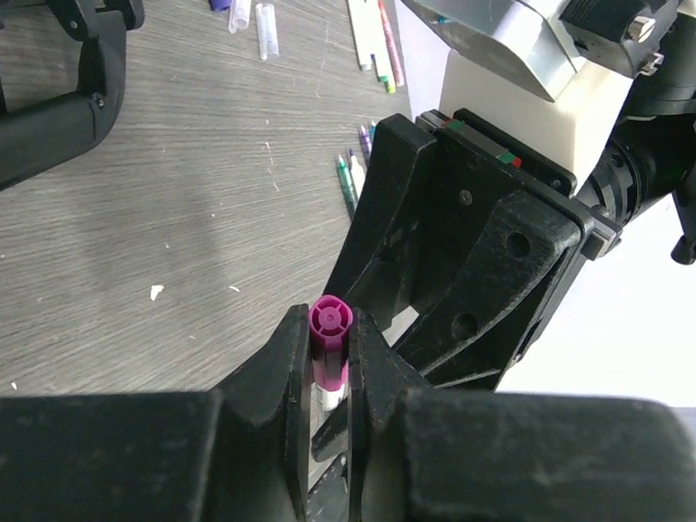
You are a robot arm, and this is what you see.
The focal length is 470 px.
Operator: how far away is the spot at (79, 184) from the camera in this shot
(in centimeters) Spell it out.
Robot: twenty-two centimetres
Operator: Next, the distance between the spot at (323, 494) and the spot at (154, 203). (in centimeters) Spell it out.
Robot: twenty-seven centimetres
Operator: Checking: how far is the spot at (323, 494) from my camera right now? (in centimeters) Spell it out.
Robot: thirty-nine centimetres
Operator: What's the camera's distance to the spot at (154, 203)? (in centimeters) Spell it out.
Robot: twenty-six centimetres
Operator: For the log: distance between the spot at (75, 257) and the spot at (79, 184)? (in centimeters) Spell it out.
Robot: four centimetres
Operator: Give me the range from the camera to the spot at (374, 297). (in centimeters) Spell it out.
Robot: nineteen centimetres
